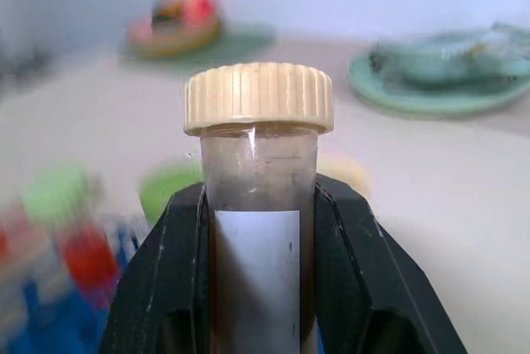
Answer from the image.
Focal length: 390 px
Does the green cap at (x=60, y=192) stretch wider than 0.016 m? yes
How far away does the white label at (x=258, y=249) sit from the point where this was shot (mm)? 76 mm
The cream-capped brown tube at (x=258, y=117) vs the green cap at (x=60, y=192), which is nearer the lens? the cream-capped brown tube
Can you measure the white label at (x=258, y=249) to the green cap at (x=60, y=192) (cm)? 14.8 cm
